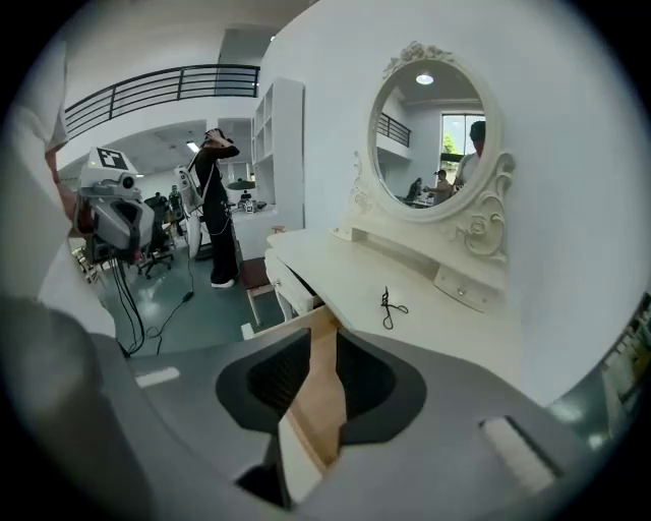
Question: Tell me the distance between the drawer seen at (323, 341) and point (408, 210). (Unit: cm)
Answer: ~56.6cm

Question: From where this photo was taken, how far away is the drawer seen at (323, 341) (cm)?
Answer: ~41.5cm

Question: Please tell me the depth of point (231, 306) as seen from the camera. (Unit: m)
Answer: ~1.360m

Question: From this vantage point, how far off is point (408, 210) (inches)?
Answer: ~21.9in

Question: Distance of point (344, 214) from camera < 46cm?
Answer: No

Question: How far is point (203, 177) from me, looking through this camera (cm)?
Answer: ~114.5cm

